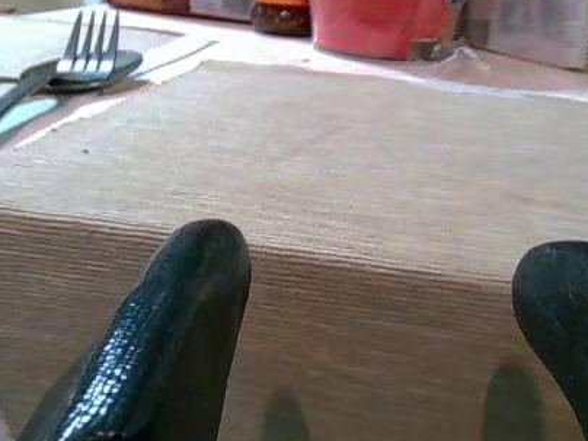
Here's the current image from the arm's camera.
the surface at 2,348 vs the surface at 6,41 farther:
the surface at 6,41
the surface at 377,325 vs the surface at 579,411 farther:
the surface at 377,325
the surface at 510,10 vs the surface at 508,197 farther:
the surface at 510,10
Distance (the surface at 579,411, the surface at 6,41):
0.382 meters
